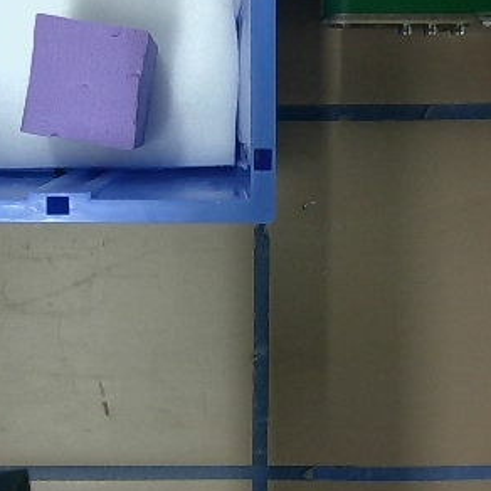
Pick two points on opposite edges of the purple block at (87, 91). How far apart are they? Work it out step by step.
True span ≈ 6.0 cm
Opposite edges: (80, 140), (98, 24)
Apparent span = sqrt((98 - 80)^2 + (140 - 24)^2) = 117 px
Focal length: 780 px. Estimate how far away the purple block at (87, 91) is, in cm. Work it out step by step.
Distance from the camera = focal length * true span / apparent span = 780 * 6.0 / 117 = 40.0 cm
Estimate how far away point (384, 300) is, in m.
0.508
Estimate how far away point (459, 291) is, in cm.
50.6
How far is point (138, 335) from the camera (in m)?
0.513
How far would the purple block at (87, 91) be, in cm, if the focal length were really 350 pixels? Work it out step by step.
Distance from the camera = focal length * true span / apparent span = 350 * 6.0 / 117 = 17.9 cm
